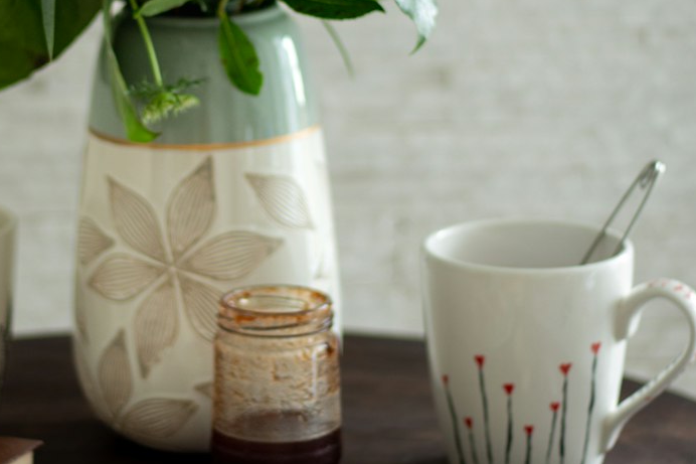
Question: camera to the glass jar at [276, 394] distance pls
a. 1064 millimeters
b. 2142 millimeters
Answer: a. 1064 millimeters

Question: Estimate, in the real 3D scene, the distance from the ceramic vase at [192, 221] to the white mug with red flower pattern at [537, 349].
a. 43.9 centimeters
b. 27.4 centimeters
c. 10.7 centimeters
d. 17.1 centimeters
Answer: d. 17.1 centimeters

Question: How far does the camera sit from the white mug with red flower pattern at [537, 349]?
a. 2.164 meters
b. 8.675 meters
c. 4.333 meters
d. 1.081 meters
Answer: d. 1.081 meters

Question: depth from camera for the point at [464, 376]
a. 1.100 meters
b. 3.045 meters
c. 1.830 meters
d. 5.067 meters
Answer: a. 1.100 meters

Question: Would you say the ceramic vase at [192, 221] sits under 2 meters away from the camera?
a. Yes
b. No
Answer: a. Yes

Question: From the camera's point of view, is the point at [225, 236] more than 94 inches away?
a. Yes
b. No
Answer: b. No

